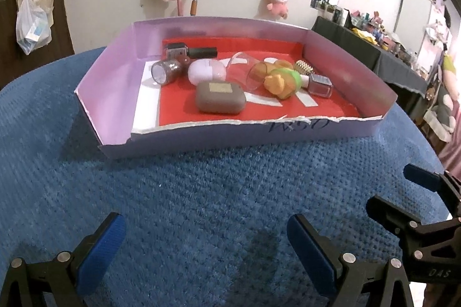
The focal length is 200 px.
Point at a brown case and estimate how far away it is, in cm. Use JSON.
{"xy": [220, 97], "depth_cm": 17.7}
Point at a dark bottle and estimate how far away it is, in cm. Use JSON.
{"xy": [191, 51], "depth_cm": 24.7}
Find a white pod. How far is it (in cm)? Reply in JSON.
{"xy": [207, 71], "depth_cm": 20.9}
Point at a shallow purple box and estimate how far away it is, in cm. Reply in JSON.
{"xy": [111, 83], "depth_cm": 16.9}
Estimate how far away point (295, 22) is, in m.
1.13
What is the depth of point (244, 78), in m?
0.22
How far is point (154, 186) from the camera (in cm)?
14.0
